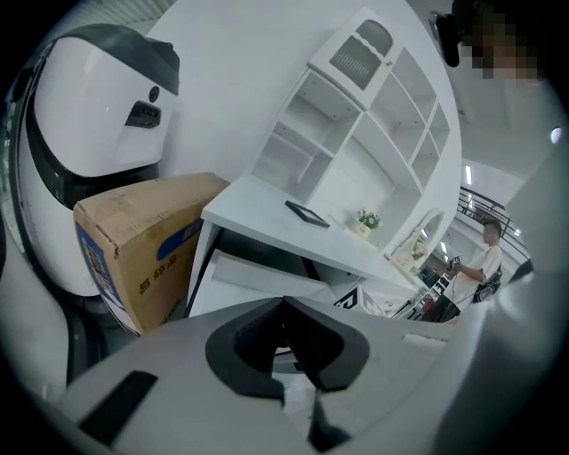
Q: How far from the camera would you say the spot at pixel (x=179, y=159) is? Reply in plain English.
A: Around 57.6 centimetres.
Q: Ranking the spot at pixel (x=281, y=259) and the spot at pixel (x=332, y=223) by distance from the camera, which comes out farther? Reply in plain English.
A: I think the spot at pixel (x=332, y=223).
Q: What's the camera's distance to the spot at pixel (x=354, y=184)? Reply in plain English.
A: The spot at pixel (x=354, y=184) sits about 81.0 centimetres away.
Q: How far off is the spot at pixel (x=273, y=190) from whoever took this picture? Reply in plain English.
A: It's roughly 52.9 centimetres from the lens.
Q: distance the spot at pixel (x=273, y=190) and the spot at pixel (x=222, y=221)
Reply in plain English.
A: Straight line: 38.6 centimetres.
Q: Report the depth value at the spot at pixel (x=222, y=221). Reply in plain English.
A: Looks like 17.4 centimetres.
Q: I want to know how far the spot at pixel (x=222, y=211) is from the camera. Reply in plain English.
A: Its depth is about 18.4 centimetres.
